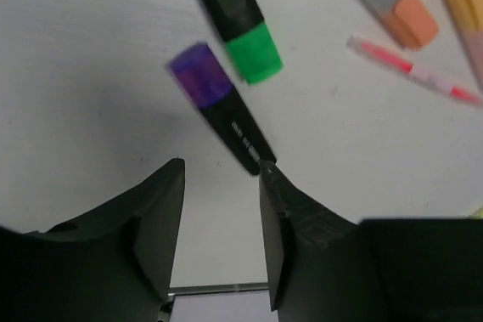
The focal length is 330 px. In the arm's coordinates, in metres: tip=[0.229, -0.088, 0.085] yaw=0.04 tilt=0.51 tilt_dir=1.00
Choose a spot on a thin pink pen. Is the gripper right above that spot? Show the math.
Thin pink pen: pixel (418, 74)
Where the gripper would land: (189, 103)
Offset right in the picture: about 0.172 m
Offset up in the picture: about 0.006 m
Picture right, in the arm's axes = (cos(yaw), sin(yaw)) = (cos(0.04), sin(0.04)) = (0.999, 0.040)
Picture up, in the arm's axes = (-sin(yaw), cos(yaw)) = (-0.040, 0.999)
Move = offset right * picture right + offset up * picture up = 0.172 * (0.999, 0.040) + 0.006 * (-0.040, 0.999) = (0.172, 0.013) m
New position = tip + move = (0.229, -0.088) + (0.172, 0.013) = (0.401, -0.075) m
Length of the move = sqrt(0.172^2 + 0.013^2) = 0.172 m
Lined up (within 0.02 m)? 0.172 >= 0.02, so no
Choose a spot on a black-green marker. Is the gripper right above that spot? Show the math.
Black-green marker: pixel (226, 0)
Where the gripper would land: (189, 103)
Offset right in the picture: about 0.021 m
Offset up in the picture: about 0.064 m
Picture right, in the arm's axes = (cos(yaw), sin(yaw)) = (cos(0.04), sin(0.04)) = (0.999, 0.040)
Picture up, in the arm's axes = (-sin(yaw), cos(yaw)) = (-0.040, 0.999)
Move = offset right * picture right + offset up * picture up = 0.021 * (0.999, 0.040) + 0.064 * (-0.040, 0.999) = (0.018, 0.065) m
New position = tip + move = (0.229, -0.088) + (0.018, 0.065) = (0.247, -0.023) m
Length of the move = sqrt(0.018^2 + 0.065^2) = 0.067 m
Lined up (within 0.02 m)? 0.067 >= 0.02, so no
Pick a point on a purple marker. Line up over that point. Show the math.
Purple marker: pixel (222, 113)
Where the gripper would land: (189, 103)
Offset right in the picture: about 0.018 m
Offset up in the picture: about -0.003 m
Picture right, in the arm's axes = (cos(yaw), sin(yaw)) = (cos(0.04), sin(0.04)) = (0.999, 0.040)
Picture up, in the arm's axes = (-sin(yaw), cos(yaw)) = (-0.040, 0.999)
Move = offset right * picture right + offset up * picture up = 0.018 * (0.999, 0.040) + (-0.003) * (-0.040, 0.999) = (0.018, -0.002) m
New position = tip + move = (0.229, -0.088) + (0.018, -0.002) = (0.247, -0.090) m
Length of the move = sqrt(0.018^2 + (-0.002)^2) = 0.018 m
Lined up already (within 0.02 m)? 0.018 < 0.02, so yes
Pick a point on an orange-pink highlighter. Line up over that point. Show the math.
Orange-pink highlighter: pixel (477, 25)
Where the gripper would land: (189, 103)
Offset right in the picture: about 0.199 m
Offset up in the picture: about 0.042 m
Picture right, in the arm's axes = (cos(yaw), sin(yaw)) = (cos(0.04), sin(0.04)) = (0.999, 0.040)
Picture up, in the arm's axes = (-sin(yaw), cos(yaw)) = (-0.040, 0.999)
Move = offset right * picture right + offset up * picture up = 0.199 * (0.999, 0.040) + 0.042 * (-0.040, 0.999) = (0.197, 0.050) m
New position = tip + move = (0.229, -0.088) + (0.197, 0.050) = (0.426, -0.038) m
Length of the move = sqrt(0.197^2 + 0.050^2) = 0.203 m
Lined up already (within 0.02 m)? 0.203 >= 0.02, so no
